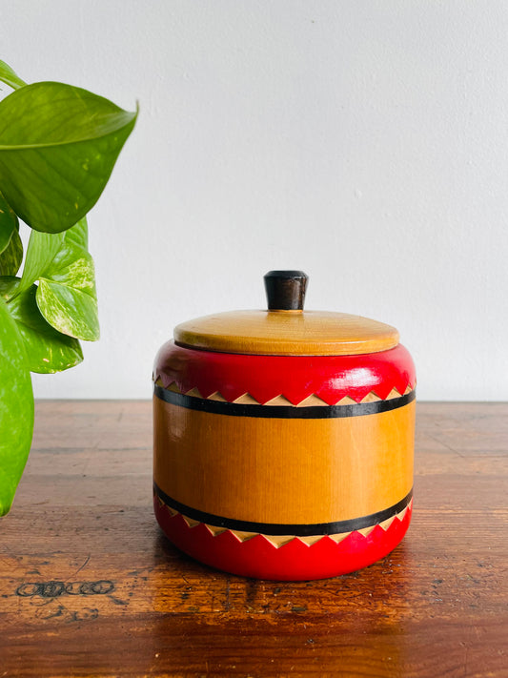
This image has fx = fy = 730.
breadth of the round wooden box @ [285, 437] (centimeters): 12
the wooden lid @ [287, 326] overall length (centimeters): 11
est. distance the round wooden box @ [285, 437] to the wooden lid @ [287, 326] (centimeters): 5
